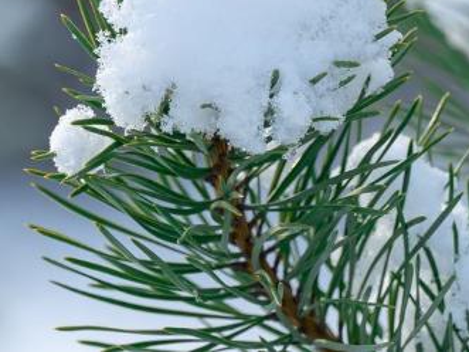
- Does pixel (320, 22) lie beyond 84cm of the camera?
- No
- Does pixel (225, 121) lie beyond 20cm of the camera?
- Yes
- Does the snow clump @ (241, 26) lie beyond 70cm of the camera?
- No
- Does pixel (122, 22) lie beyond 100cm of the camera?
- No
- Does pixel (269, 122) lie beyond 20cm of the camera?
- Yes
